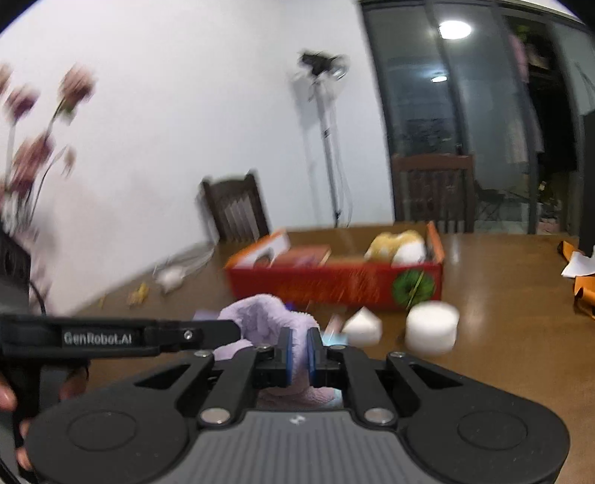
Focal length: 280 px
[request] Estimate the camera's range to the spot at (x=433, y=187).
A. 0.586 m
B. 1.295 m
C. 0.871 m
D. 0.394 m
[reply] B.
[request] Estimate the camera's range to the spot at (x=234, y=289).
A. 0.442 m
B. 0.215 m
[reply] A.
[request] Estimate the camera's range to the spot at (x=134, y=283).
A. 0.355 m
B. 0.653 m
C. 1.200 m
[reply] B.
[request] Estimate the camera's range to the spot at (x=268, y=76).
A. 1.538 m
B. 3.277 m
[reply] A.
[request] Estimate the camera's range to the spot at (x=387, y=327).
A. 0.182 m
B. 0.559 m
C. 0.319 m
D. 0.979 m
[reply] C.
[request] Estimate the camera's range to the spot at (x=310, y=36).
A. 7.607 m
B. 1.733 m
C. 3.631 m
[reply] B.
